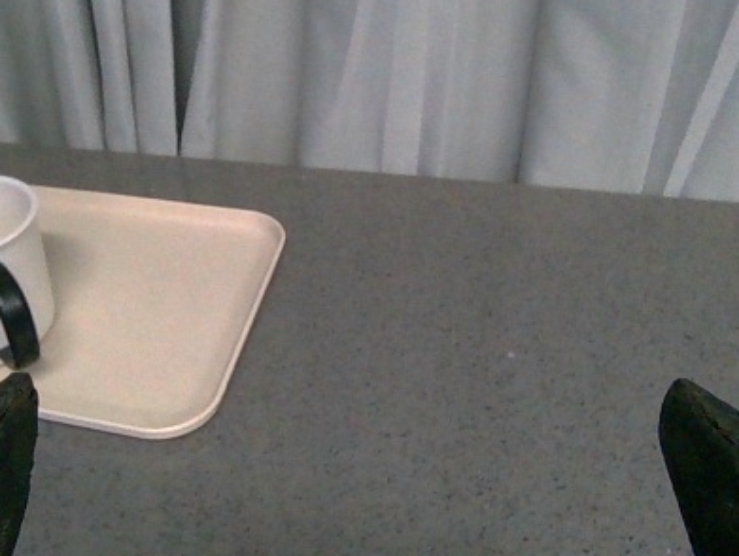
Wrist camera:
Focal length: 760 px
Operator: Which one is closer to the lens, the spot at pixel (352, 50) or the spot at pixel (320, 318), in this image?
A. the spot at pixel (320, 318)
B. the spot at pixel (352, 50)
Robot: A. the spot at pixel (320, 318)
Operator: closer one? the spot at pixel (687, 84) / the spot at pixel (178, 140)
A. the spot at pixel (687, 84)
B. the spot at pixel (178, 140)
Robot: A. the spot at pixel (687, 84)
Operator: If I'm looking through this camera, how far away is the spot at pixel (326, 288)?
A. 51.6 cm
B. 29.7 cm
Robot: A. 51.6 cm
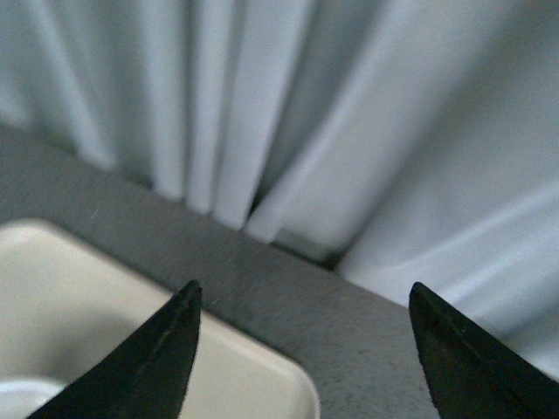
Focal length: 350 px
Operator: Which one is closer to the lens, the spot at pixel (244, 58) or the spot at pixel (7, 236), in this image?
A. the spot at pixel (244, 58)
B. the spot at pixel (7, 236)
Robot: A. the spot at pixel (244, 58)
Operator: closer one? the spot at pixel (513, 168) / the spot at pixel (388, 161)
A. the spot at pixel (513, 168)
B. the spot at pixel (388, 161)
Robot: A. the spot at pixel (513, 168)
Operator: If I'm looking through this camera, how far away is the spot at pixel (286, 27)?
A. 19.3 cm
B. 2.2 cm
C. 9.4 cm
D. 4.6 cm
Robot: A. 19.3 cm
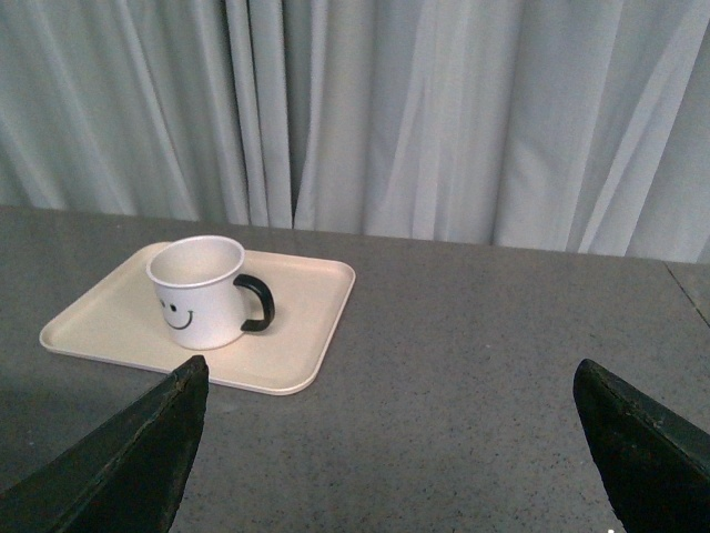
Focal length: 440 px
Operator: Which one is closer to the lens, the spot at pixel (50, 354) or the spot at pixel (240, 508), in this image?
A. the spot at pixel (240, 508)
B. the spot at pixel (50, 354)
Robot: A. the spot at pixel (240, 508)
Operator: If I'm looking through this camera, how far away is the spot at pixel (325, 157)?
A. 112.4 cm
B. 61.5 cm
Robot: B. 61.5 cm
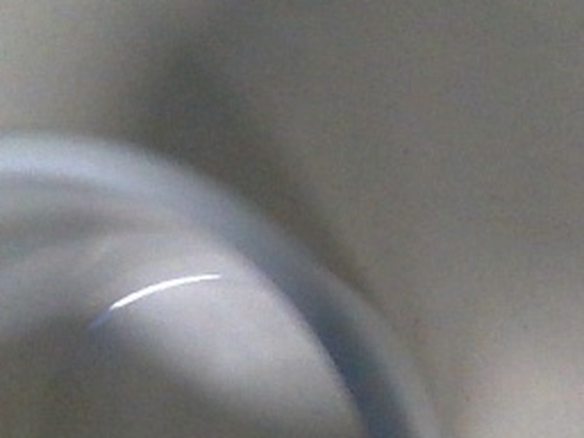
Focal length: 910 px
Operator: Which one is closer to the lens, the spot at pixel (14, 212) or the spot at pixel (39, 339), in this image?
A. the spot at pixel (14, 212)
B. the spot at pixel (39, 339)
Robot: A. the spot at pixel (14, 212)
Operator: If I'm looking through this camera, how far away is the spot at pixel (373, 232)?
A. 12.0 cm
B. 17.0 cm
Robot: B. 17.0 cm
